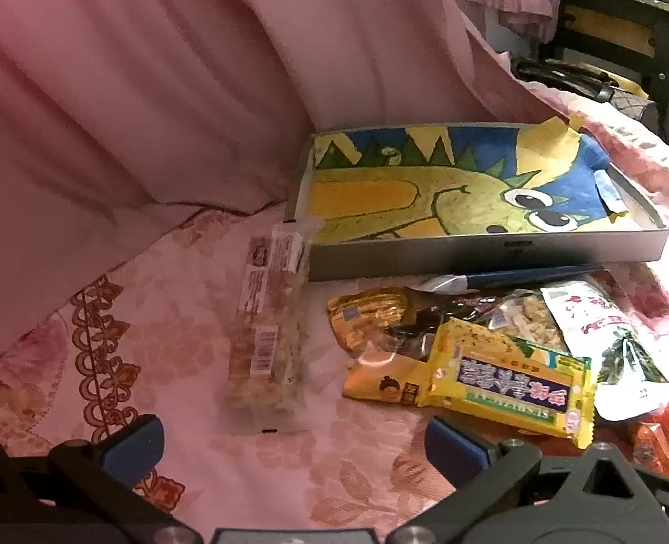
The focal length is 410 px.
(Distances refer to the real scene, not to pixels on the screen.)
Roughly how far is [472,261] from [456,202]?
0.115 metres

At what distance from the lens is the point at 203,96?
0.436 metres

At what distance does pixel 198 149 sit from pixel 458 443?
1.449 feet

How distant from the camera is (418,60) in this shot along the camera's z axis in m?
0.490

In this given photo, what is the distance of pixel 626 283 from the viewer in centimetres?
32.2

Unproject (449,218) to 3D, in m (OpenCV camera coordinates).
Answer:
(0.111, -0.053, 0.384)

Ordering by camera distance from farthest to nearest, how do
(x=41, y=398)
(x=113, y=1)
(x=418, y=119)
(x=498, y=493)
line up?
(x=418, y=119) → (x=113, y=1) → (x=41, y=398) → (x=498, y=493)

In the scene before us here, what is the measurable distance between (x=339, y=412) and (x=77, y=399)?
190 mm

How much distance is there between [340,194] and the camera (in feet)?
1.452

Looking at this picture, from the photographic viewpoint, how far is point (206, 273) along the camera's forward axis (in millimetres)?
345

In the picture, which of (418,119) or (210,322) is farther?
(418,119)

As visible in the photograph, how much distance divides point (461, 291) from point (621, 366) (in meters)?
0.128

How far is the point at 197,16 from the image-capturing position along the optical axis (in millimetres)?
392

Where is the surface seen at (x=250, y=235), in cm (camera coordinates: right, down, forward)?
(-8.1, -3.6, 38.9)

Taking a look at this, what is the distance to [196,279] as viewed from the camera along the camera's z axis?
1.108ft

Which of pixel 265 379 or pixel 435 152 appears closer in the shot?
pixel 265 379

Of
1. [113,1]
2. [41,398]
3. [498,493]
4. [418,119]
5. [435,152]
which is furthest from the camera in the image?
[418,119]

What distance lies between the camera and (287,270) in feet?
0.883

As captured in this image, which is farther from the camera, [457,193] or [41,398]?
[457,193]

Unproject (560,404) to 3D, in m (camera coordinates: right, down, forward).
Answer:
(0.133, 0.072, 0.201)

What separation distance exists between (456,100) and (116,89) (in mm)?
425

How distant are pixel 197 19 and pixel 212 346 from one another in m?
0.377

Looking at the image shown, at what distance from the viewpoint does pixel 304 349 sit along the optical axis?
279 mm
